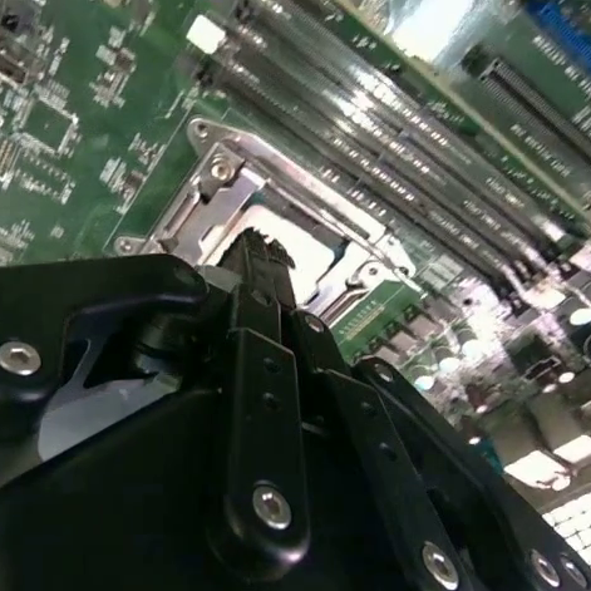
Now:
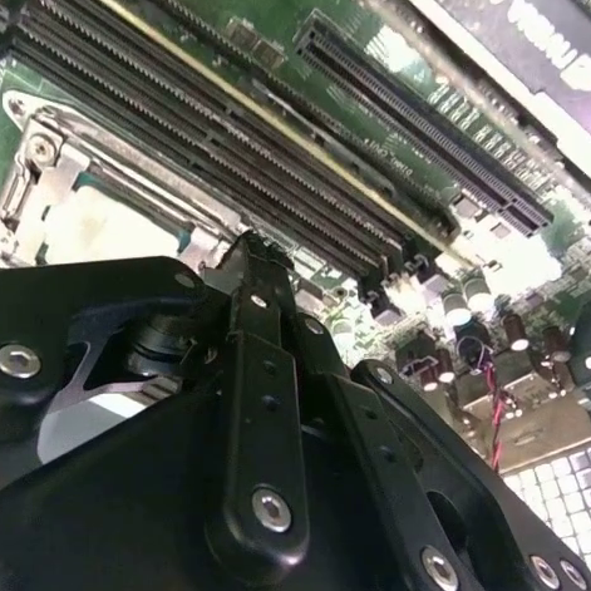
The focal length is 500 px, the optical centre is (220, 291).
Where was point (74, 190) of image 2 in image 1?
[243, 209]
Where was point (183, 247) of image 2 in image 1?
[337, 261]
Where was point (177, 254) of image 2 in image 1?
[329, 267]
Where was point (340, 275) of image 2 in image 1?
[472, 283]
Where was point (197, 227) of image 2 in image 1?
[352, 241]
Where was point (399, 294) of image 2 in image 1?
[539, 296]
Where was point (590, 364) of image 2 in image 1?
out of view
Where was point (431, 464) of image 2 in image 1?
on the gripper
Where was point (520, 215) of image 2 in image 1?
out of view
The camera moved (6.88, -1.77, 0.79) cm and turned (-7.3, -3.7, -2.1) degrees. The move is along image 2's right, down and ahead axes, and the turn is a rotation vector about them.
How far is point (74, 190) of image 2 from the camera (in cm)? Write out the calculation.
Match in image 1: (243, 209)
Lens distortion: small
Corrected for the turn = (243, 209) rotated by (7.3, 3.7, 2.1) degrees = (281, 143)
Parallax in x = 281 - 74 = 207 px
Pixels from centre = 281 - 220 = 61 px
Depth = (focal length * move right - pixels from centre * move ahead) / parallax = (500 * 6.88 - 61 * 0.79) / 207 = (3440 - 48.19) / 207 = 3391.81 / 207 = 16.4 cm
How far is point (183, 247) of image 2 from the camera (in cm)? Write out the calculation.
Match in image 1: (337, 261)
Lens distortion: small
Corrected for the turn = (337, 261) rotated by (7.3, 3.7, 2.1) degrees = (376, 200)
Parallax in x = 376 - 183 = 193 px
Pixels from centre = 376 - 220 = 156 px
Depth = (focal length * move right - pixels from centre * move ahead) / parallax = (500 * 6.88 - 156 * 0.79) / 193 = (3440 - 123.24) / 193 = 3316.76 / 193 = 17.2 cm
